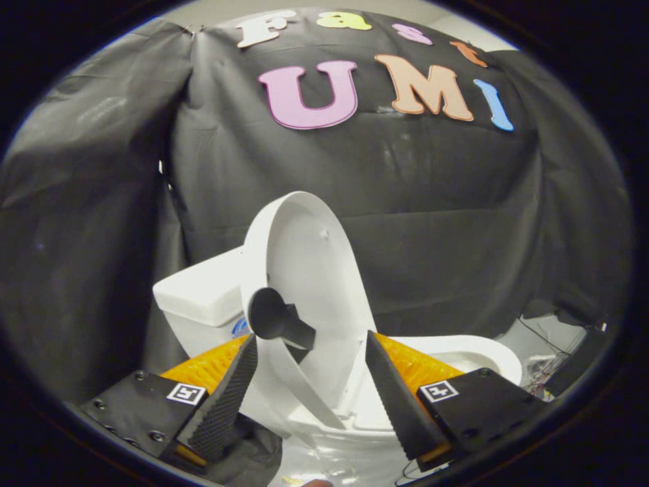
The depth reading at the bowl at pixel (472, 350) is 37.8 cm.
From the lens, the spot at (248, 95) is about 53.9 cm away.
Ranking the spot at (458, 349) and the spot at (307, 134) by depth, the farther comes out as the spot at (307, 134).
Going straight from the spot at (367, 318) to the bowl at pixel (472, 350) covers 29.4 cm.
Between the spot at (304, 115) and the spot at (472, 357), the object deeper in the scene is the spot at (304, 115).
